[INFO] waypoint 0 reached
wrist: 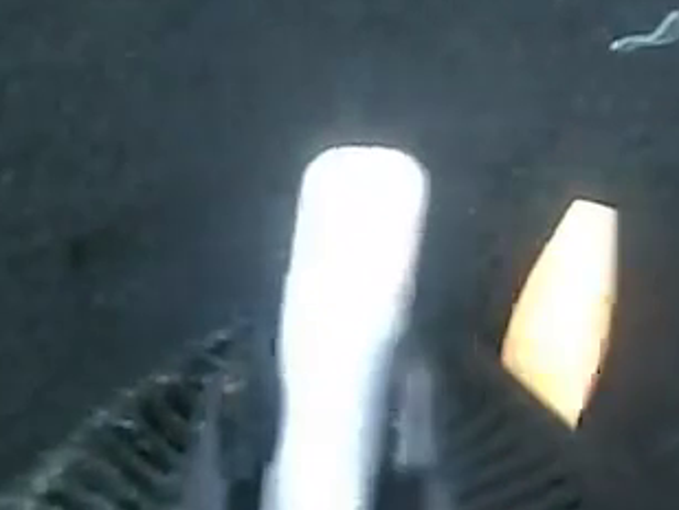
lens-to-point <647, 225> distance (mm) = 121
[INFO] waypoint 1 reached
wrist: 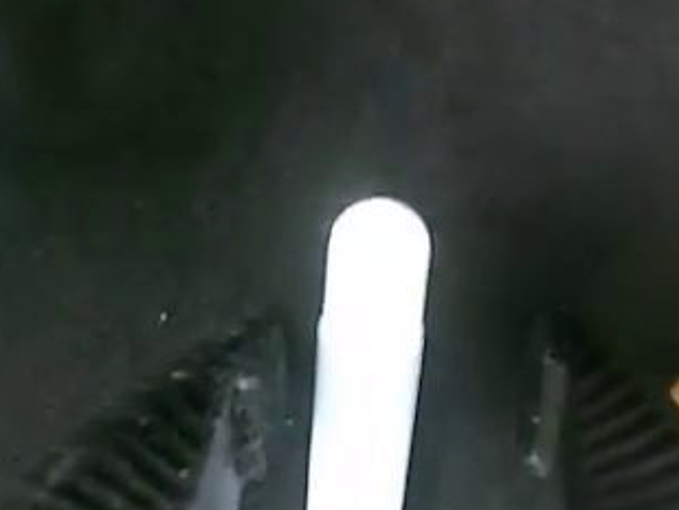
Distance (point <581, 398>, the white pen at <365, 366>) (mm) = 28
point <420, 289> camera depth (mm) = 123
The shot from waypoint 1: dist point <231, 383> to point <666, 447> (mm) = 50
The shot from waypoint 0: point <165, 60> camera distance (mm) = 121
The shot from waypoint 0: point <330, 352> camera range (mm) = 125
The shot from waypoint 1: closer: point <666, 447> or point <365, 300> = point <666, 447>
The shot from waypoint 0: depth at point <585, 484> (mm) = 102
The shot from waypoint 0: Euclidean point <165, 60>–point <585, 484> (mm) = 69
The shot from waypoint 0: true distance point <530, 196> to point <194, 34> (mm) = 46
